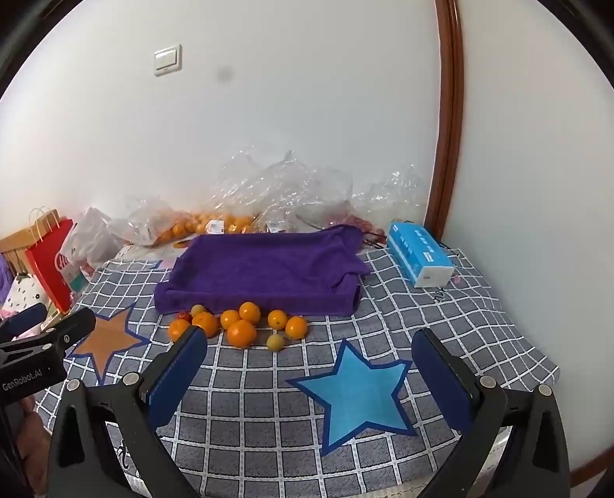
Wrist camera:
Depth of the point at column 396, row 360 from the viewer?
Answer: Approximately 11.4 inches.
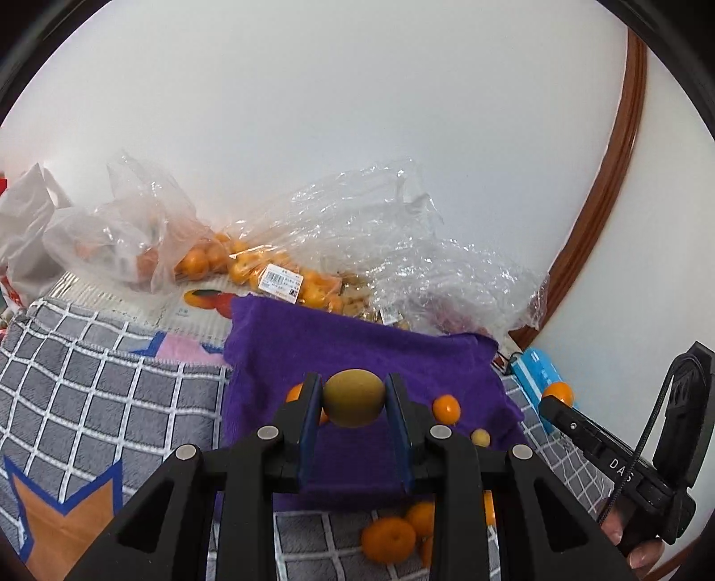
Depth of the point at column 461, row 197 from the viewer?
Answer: Approximately 17.1 inches.
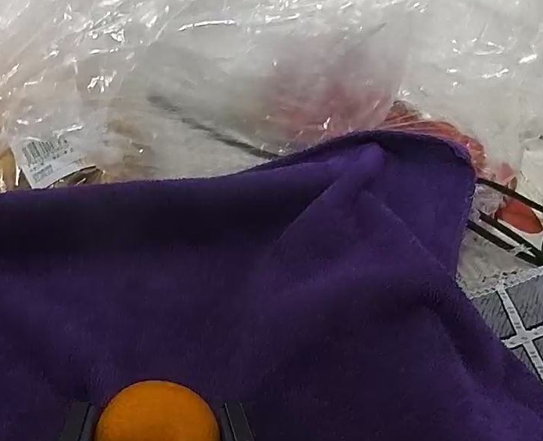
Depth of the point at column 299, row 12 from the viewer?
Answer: Approximately 7.0 inches.
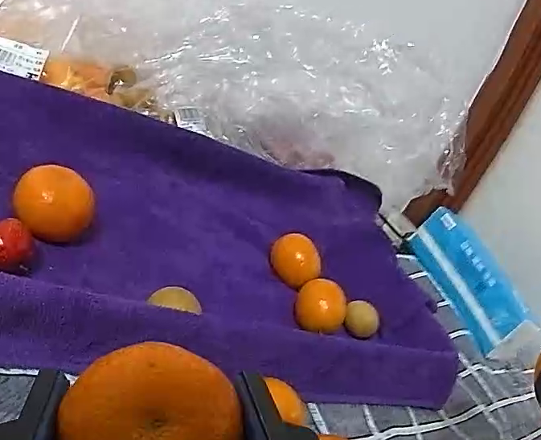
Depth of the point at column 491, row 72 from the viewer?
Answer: Approximately 28.2 inches.
